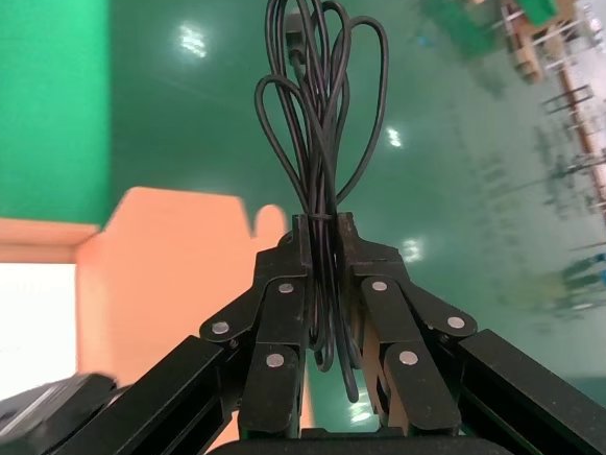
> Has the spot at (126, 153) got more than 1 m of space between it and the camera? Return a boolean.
False
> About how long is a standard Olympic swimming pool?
An Olympic swimming pool is 50 metres long.
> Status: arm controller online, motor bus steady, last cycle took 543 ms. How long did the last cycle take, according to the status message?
543 ms
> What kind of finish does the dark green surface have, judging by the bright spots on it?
Shiny, reflective finish
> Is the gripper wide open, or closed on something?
Closed on something
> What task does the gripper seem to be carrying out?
Picking up a bundled cable
